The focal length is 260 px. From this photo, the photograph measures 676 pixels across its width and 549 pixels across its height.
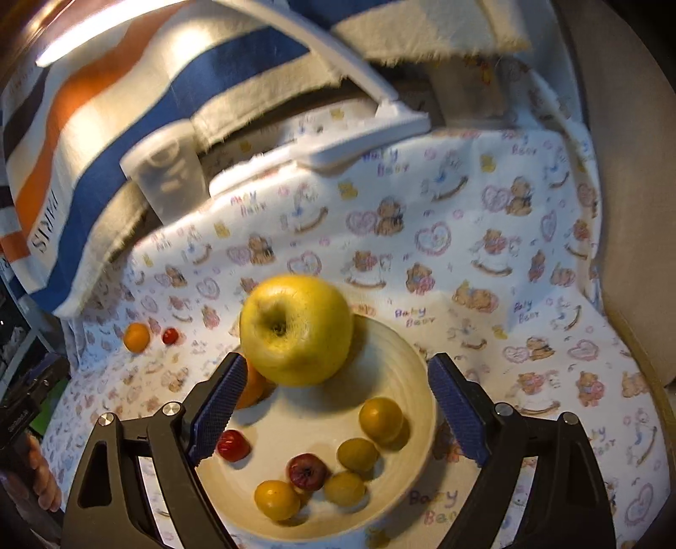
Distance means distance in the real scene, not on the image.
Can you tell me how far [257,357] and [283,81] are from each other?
303 millimetres

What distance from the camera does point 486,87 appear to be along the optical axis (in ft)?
0.496

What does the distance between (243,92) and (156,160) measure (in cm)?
12.2

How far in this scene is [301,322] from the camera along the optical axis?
168 millimetres

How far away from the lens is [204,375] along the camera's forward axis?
0.254 m

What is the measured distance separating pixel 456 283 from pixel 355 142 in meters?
0.165

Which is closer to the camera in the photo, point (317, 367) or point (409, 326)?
point (317, 367)

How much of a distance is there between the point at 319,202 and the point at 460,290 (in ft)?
0.535

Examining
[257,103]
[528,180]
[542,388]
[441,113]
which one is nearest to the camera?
[542,388]

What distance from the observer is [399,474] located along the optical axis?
0.119 metres

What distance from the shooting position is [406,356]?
17.7cm

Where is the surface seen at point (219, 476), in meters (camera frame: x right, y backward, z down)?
(-0.093, -0.146, 0.150)

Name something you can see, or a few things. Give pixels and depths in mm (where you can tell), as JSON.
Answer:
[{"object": "big yellow apple", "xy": [296, 330], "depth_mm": 167}, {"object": "small red fruit", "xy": [170, 336], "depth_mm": 316}, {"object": "beige wall", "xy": [634, 211]}, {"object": "cream bowl", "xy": [418, 380], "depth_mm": 159}]

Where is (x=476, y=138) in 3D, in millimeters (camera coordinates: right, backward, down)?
(122, -179, -130)

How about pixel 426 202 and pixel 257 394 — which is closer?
pixel 257 394

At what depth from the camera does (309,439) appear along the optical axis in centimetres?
16.8

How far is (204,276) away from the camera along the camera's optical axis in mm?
284

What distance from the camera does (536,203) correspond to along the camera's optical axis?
186 mm
